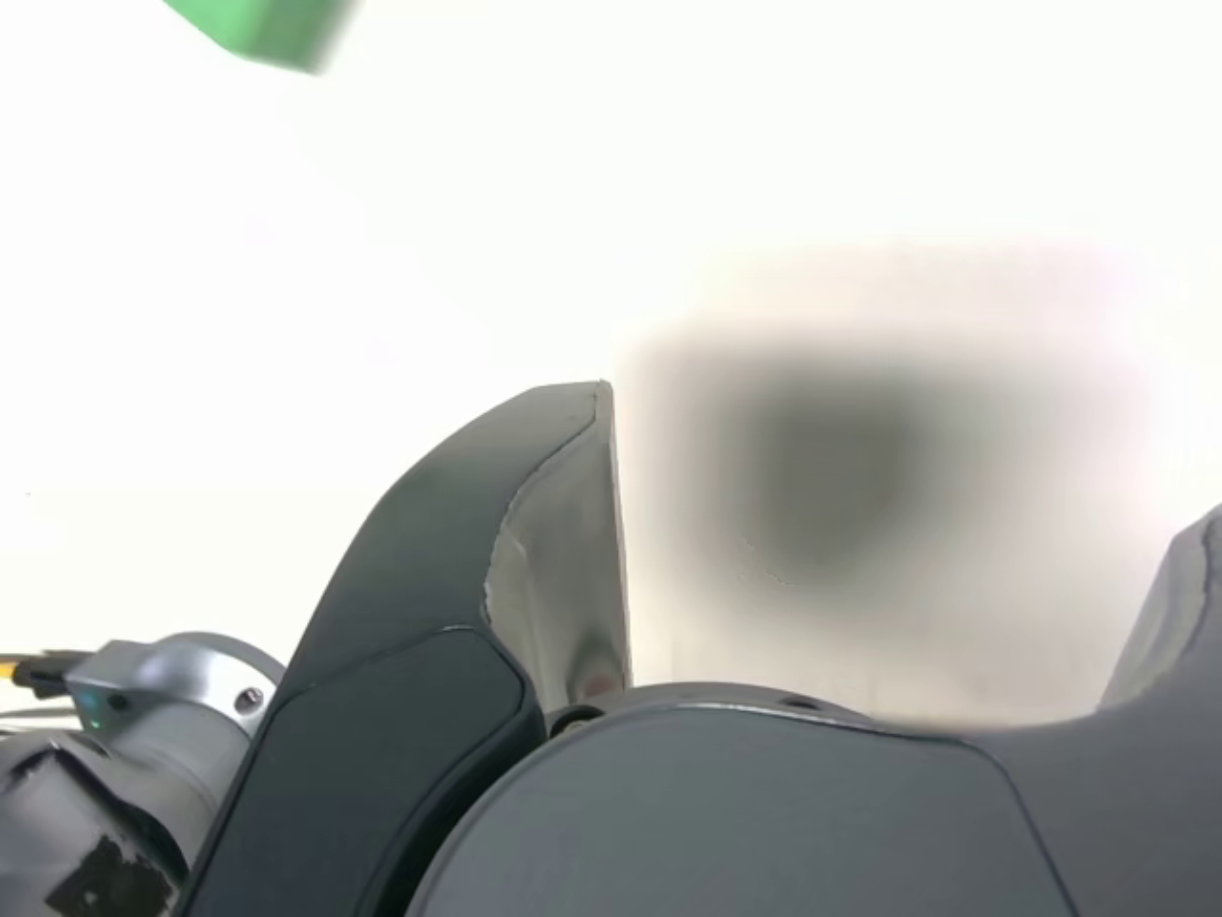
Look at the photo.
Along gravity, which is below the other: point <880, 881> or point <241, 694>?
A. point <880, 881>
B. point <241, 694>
B
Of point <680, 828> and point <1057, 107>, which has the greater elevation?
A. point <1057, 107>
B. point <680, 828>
B
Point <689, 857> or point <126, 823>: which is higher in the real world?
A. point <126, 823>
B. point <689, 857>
B
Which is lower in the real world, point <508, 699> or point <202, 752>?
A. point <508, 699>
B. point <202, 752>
B
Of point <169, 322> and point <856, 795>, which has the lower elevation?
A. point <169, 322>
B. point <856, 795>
A
